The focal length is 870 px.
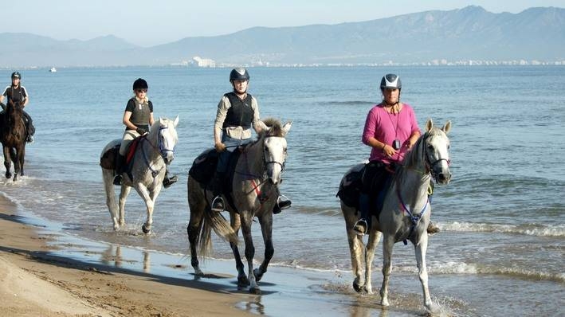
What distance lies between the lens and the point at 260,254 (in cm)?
1400

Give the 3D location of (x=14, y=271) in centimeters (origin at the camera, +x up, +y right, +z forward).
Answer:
(-110, -259, 845)

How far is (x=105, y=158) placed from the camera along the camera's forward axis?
16078 mm

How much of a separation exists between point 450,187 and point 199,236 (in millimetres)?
10532

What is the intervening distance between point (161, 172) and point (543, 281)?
6.57 m

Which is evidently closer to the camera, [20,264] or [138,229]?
[20,264]

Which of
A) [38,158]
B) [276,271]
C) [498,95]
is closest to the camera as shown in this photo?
[276,271]

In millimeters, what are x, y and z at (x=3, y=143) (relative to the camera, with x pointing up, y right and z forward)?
(370, -7008, 21953)

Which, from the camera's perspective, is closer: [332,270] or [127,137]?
[332,270]

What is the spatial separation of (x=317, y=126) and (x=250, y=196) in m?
33.5

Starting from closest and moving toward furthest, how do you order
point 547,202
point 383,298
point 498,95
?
point 383,298, point 547,202, point 498,95

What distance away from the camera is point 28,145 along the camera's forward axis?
123 feet

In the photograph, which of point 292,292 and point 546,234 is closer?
point 292,292

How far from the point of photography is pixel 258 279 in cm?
1119

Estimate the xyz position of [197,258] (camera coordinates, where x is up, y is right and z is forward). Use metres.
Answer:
(-1.43, -1.22, 12.47)

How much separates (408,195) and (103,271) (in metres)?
4.49

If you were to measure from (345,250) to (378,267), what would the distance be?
4.53 ft

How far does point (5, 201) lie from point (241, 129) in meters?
10.1

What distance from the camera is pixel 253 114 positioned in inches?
458

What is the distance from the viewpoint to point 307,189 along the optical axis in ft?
72.2

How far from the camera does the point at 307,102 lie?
238ft

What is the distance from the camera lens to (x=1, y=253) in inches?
477

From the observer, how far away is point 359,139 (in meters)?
35.6
